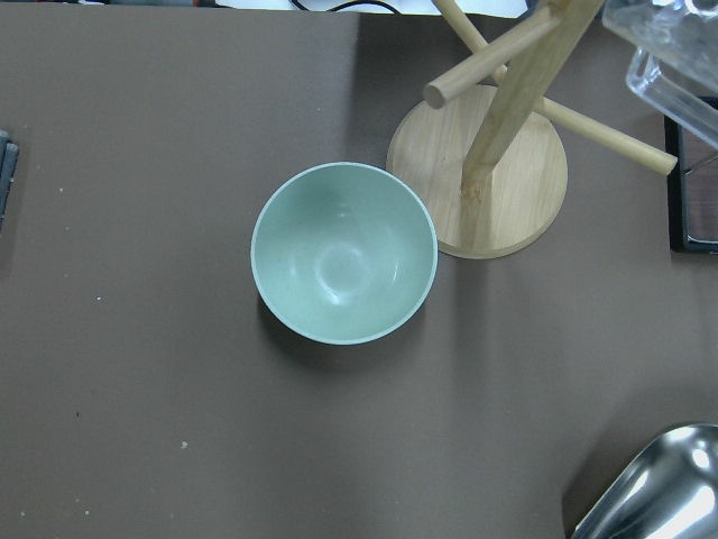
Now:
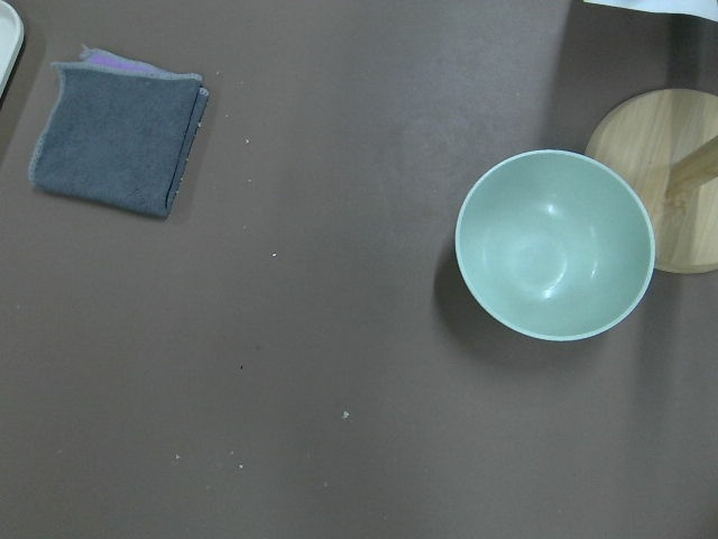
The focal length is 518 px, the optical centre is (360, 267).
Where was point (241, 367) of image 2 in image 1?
[77, 415]
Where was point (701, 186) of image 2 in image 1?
[491, 175]
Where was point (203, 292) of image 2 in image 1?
[32, 346]
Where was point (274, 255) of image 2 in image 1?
[98, 299]
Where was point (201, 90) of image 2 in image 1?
[8, 145]
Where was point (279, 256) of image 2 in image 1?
[104, 299]
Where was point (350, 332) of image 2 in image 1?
[181, 363]
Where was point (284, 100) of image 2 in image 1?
[94, 145]
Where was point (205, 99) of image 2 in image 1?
[15, 154]
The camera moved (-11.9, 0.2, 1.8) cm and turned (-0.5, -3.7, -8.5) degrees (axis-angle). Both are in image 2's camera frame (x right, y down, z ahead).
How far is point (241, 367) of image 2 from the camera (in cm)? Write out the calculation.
Same point in image 1: (77, 415)
Lens distortion: small
Without the rotation = (77, 415) rotated by (0.5, 3.7, 8.5) degrees = (102, 366)
Shift in x = 102 − 241 = -139 px
Pixels from centre = 102 − 360 = -258 px
Depth = (focal length × move right − pixels from centre × move ahead) / shift = (518 × (-11.9) − (-258) × 1.8) / (-139) = (-6164.2 − (-464.4)) / (-139) = -5699.8 / (-139) = 41.0 cm
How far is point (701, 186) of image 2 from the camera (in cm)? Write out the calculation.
Same point in image 1: (491, 175)
Lens distortion: small
Without the rotation = (491, 175) rotated by (0.5, 3.7, 8.5) degrees = (540, 192)
Shift in x = 540 − 701 = -161 px
Pixels from centre = 540 − 360 = 180 px
Depth = (focal length × move right − pixels from centre × move ahead) / shift = (518 × (-11.9) − 180 × 1.8) / (-161) = (-6164.2 − 324) / (-161) = -6488.2 / (-161) = 40.3 cm
